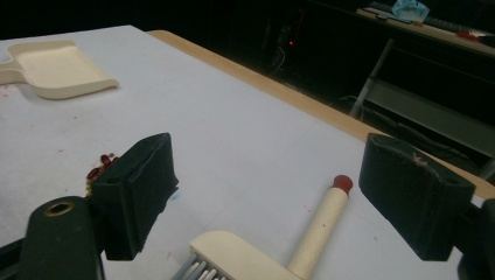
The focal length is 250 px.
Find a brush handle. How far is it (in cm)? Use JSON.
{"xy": [309, 249], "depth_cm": 21.7}
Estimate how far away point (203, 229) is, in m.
0.234
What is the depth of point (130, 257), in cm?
6.6
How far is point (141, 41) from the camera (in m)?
0.553
